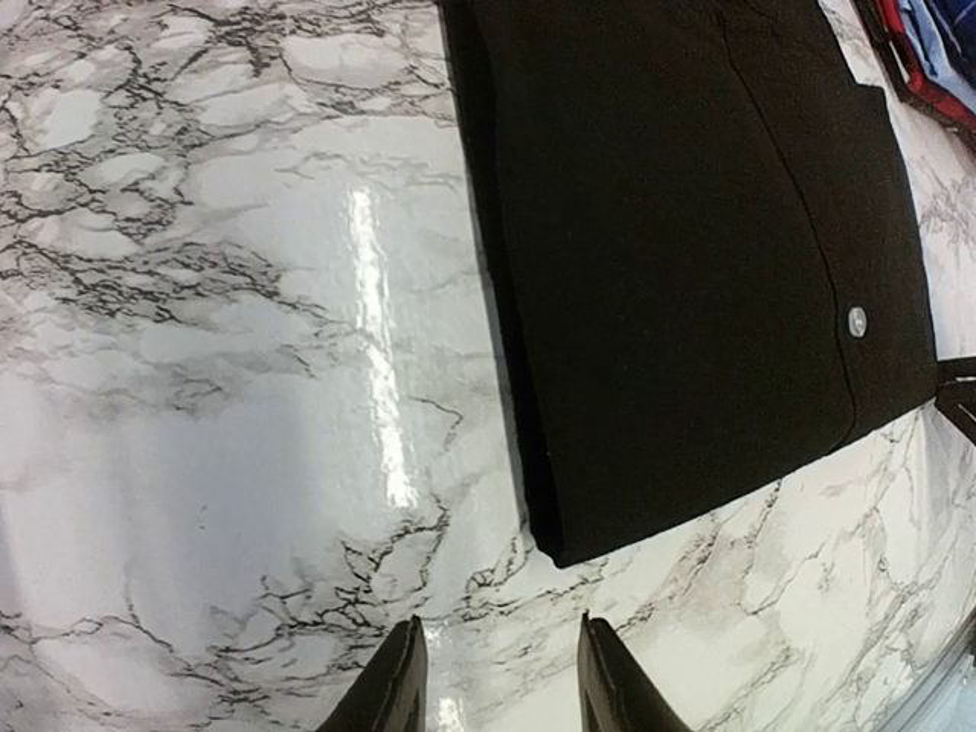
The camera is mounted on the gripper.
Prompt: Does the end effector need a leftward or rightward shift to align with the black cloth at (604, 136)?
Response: right

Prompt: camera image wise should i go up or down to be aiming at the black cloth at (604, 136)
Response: up

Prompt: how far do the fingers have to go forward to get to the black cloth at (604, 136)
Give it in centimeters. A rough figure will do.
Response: 11 centimetres

